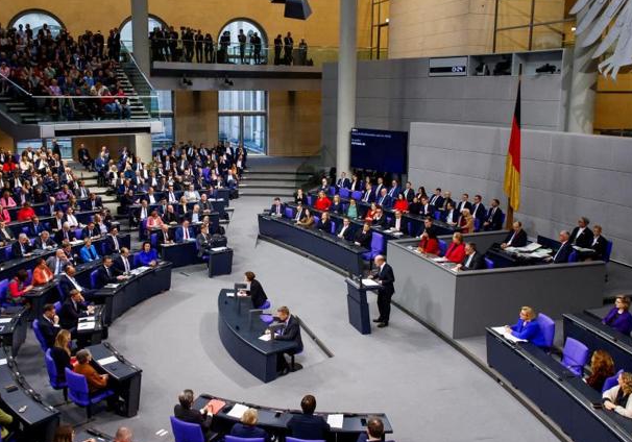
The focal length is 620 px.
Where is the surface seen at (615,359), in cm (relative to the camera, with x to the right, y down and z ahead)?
(384, 178, 872)

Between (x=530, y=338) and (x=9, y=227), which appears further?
(x=9, y=227)

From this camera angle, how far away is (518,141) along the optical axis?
1236cm

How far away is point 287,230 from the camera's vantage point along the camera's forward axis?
1641 cm

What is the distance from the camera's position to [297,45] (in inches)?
1178

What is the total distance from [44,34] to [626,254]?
20.8 meters

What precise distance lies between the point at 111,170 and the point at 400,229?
10790 mm

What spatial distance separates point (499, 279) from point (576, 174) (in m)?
5.27

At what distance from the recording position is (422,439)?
760 centimetres

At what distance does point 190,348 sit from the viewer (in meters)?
9.98

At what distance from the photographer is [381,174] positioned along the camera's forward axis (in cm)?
2219

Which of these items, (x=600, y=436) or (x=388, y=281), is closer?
(x=600, y=436)

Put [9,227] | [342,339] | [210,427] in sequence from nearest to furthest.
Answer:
1. [210,427]
2. [342,339]
3. [9,227]

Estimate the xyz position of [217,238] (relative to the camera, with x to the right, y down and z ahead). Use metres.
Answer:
(-2.41, 0.40, 14.75)

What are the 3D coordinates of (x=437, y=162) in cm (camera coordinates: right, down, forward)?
(350, -177, 1891)

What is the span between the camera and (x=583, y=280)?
1102 cm

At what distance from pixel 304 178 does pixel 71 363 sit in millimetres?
17798

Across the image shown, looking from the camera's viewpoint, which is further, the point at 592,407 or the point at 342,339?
the point at 342,339

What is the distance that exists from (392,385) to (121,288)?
5.19 m

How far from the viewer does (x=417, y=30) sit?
881 inches

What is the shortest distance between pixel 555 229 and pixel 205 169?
40.9 ft

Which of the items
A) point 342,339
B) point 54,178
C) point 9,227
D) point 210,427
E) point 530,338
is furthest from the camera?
point 54,178

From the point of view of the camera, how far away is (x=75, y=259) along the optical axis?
12.6m
